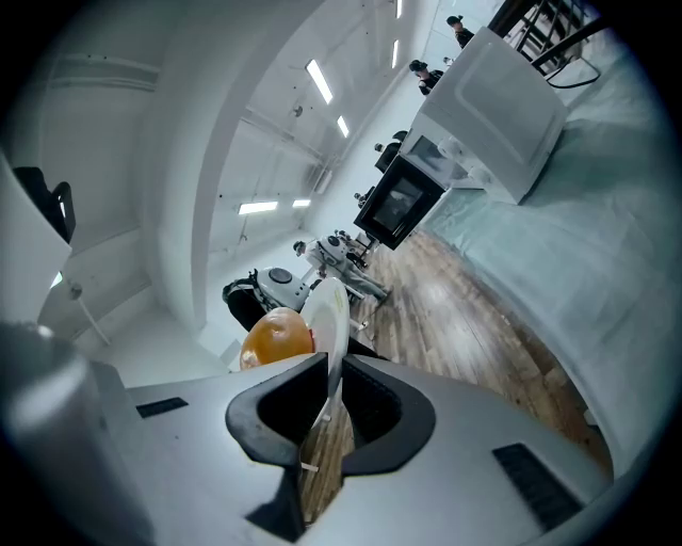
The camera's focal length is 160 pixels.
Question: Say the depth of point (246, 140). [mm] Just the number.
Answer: 2147

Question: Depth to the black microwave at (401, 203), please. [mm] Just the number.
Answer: 632

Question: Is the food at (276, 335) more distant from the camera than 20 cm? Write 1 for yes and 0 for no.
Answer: 0

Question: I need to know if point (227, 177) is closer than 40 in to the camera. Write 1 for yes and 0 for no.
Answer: 0

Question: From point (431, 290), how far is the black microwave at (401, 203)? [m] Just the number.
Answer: 1.234

